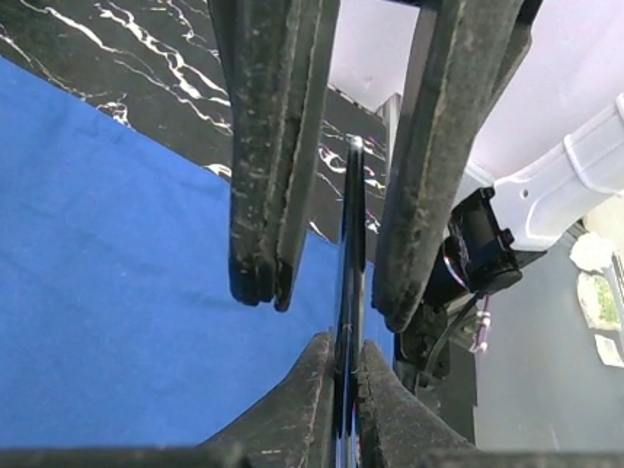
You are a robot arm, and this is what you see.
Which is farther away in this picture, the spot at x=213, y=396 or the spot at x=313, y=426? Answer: The farther one is the spot at x=213, y=396.
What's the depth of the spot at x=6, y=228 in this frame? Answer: 37.5 cm from the camera.
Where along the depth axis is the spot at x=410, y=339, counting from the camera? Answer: I'd estimate 55.8 cm.
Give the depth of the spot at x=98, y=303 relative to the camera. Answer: I'd estimate 38.6 cm.
